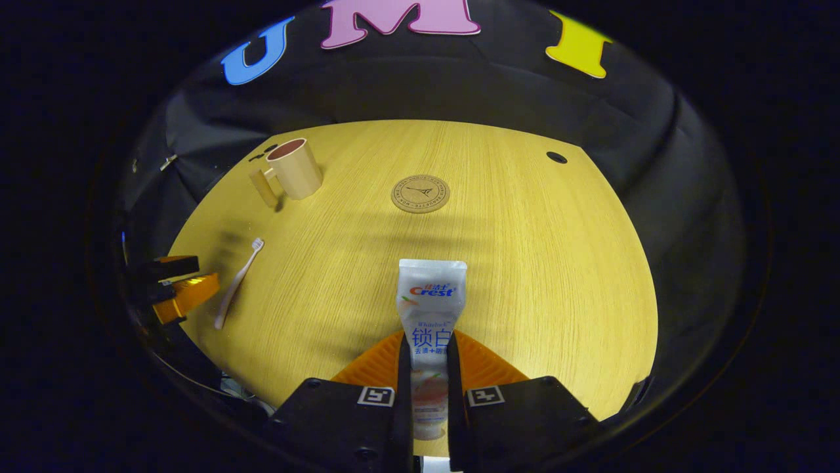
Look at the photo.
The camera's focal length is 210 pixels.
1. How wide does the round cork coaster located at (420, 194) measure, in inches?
3.6
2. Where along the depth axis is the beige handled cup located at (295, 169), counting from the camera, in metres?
0.283
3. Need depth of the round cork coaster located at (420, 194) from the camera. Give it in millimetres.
325
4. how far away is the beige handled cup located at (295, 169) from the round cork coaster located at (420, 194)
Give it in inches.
8.4
